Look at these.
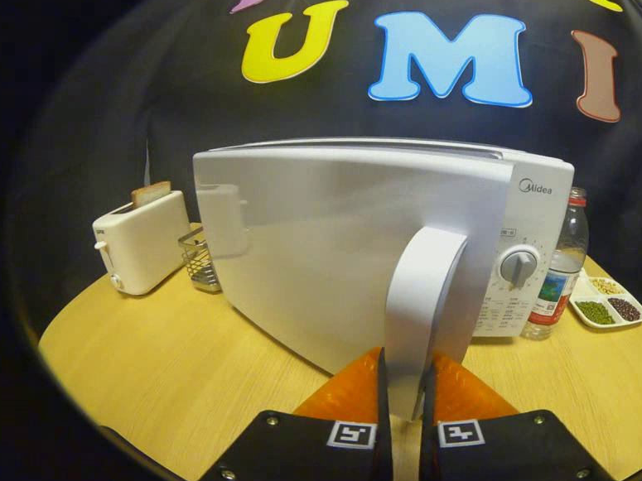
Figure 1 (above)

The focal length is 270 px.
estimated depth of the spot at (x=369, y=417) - 3 inches
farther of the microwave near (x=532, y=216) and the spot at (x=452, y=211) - The microwave near (x=532, y=216)
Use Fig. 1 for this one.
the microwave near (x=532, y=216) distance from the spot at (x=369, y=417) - 8 inches
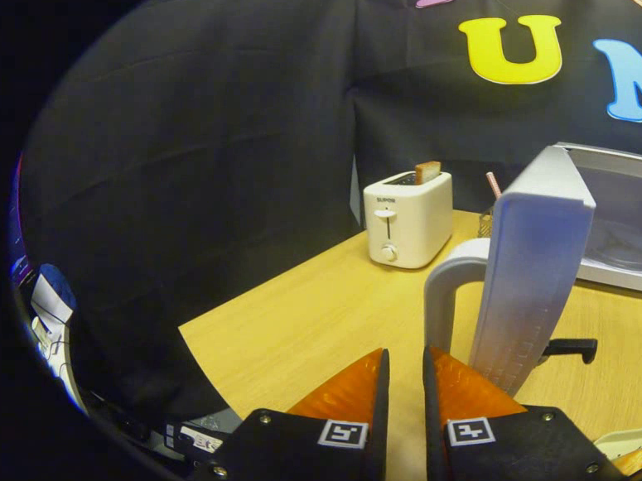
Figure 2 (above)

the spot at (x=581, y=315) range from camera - 9 inches
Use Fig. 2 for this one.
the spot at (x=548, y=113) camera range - 17 inches
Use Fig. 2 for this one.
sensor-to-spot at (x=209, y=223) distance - 28 inches
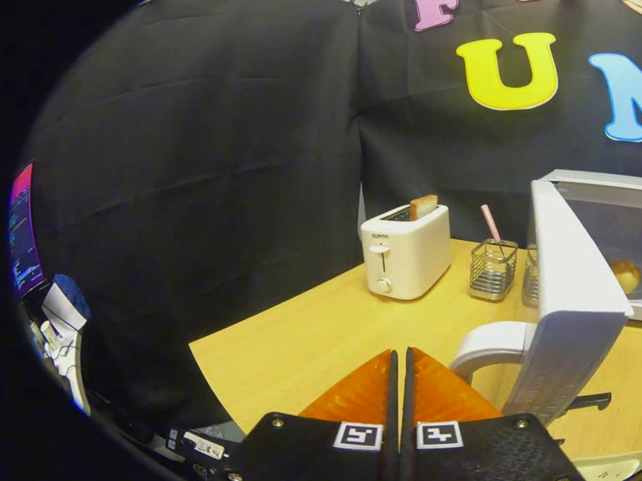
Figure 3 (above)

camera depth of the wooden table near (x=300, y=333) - 18 inches
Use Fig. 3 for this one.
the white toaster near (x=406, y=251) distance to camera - 17 inches
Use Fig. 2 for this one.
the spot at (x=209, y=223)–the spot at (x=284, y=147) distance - 13 inches
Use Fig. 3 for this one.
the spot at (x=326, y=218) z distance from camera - 37 inches
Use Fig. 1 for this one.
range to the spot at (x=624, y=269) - 14 inches
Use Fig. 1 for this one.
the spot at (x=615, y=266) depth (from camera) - 15 inches
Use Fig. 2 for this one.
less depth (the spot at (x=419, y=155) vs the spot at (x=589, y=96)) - The spot at (x=589, y=96)
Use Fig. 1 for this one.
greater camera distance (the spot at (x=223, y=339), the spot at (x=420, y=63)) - The spot at (x=420, y=63)
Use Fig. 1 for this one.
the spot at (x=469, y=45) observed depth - 14 inches
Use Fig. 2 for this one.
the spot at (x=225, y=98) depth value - 25 inches
